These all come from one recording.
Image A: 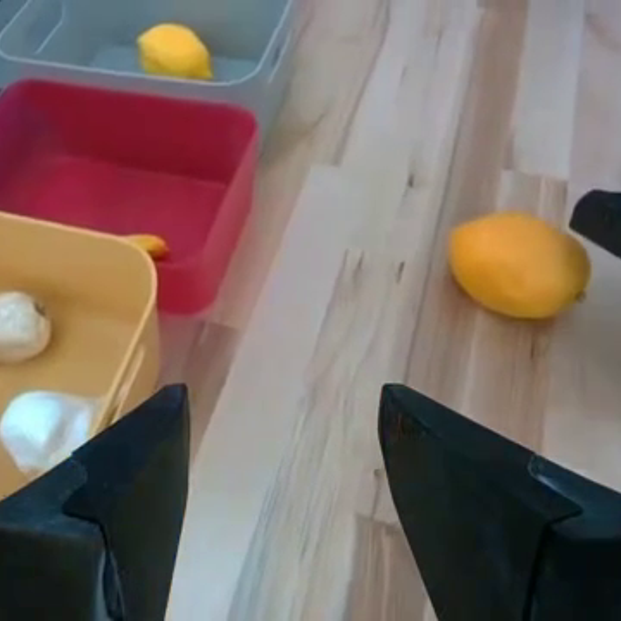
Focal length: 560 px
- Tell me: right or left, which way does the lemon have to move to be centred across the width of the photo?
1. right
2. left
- 1
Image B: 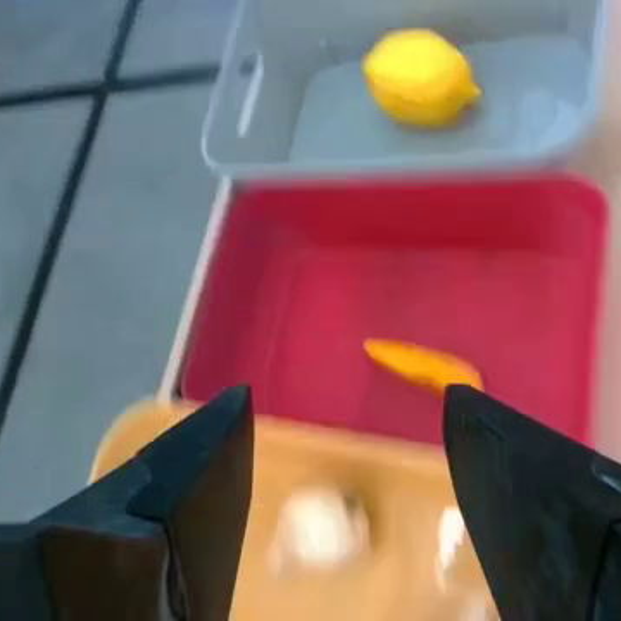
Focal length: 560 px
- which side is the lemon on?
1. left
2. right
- 2
